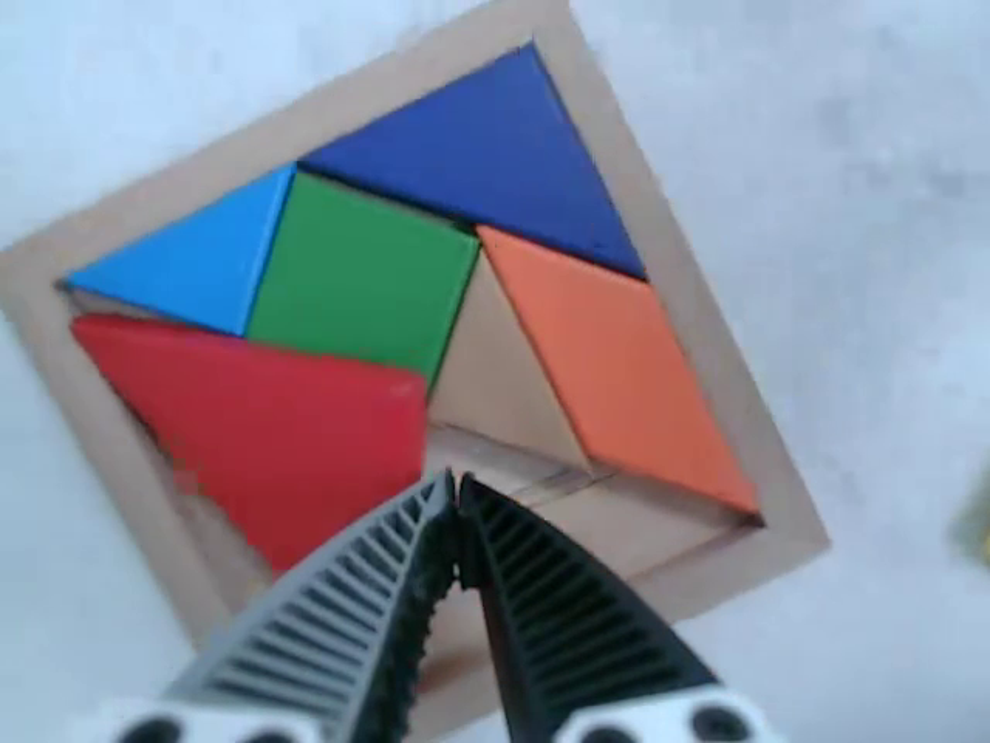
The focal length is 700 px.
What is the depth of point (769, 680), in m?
0.141
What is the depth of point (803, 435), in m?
0.138
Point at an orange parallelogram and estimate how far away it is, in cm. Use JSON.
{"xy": [619, 364], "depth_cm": 12.9}
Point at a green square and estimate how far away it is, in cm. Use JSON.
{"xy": [359, 279], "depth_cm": 12.7}
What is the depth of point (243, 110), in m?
0.134
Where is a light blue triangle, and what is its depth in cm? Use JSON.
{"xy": [194, 263], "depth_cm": 12.6}
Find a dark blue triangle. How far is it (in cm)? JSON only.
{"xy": [481, 147], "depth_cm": 12.7}
